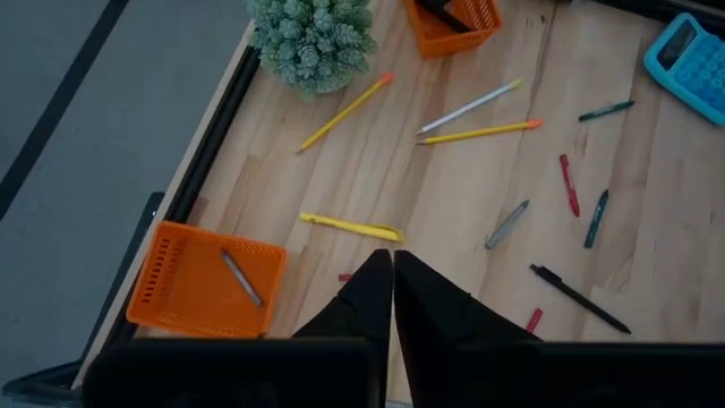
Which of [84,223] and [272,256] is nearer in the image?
[272,256]

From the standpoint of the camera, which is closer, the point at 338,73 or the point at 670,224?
the point at 338,73

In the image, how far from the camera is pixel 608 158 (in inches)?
20.25

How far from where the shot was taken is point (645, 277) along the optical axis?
1.575 feet

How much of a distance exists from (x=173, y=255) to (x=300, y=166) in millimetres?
192

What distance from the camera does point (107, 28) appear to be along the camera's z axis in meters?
1.425

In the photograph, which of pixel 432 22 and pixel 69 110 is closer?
pixel 432 22

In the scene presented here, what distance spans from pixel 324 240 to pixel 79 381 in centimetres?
32.0

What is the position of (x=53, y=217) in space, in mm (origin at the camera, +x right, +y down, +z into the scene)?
(-1077, 33, 1256)

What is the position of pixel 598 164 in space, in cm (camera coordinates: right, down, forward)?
(32.9, -6.0, 51.2)

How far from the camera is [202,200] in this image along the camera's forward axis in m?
0.477

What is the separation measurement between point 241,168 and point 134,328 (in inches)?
9.12

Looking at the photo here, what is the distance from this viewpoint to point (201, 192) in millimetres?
480

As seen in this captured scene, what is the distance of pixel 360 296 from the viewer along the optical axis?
0.075 meters

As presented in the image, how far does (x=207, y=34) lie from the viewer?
1.440 metres

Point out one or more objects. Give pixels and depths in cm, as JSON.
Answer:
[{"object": "grey crayon", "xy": [241, 278], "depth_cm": 44.9}]

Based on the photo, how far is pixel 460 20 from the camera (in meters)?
0.547

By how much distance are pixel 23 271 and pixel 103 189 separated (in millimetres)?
361
